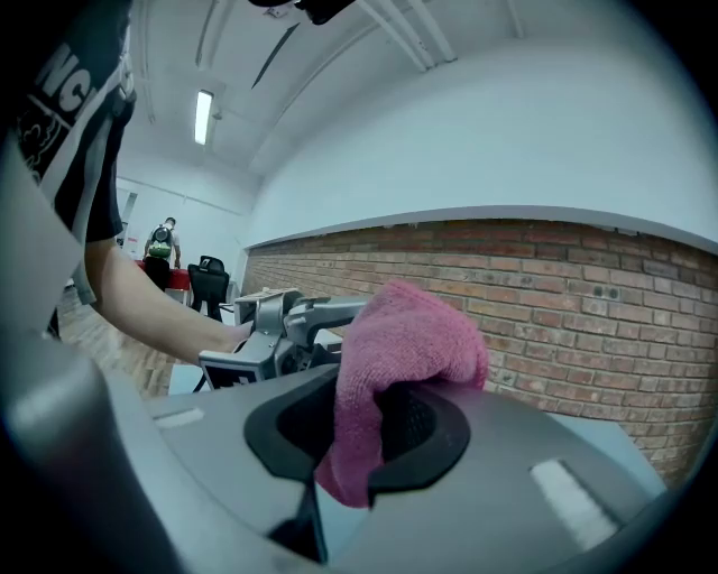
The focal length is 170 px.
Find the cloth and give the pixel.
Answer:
(410, 342)

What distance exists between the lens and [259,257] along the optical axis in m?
2.499

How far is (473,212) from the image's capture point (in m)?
0.541

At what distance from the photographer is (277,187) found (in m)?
2.134

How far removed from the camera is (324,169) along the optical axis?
4.140 feet

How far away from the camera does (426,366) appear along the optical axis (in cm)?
7.1

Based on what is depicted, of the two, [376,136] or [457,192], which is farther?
[376,136]

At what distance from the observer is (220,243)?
2.751 m

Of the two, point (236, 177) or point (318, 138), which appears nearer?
point (318, 138)

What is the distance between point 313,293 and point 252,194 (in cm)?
336.3

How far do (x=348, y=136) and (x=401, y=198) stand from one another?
3.206ft

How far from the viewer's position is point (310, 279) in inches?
52.42

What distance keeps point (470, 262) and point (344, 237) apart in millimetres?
801

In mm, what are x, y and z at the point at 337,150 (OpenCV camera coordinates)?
(-222, -1101, 1202)

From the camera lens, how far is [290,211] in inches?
61.79

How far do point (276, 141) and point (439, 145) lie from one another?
2.992m

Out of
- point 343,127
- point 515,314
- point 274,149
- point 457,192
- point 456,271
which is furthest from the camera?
point 274,149

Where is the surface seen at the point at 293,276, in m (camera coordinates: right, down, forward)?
(-0.672, -0.051, 1.545)
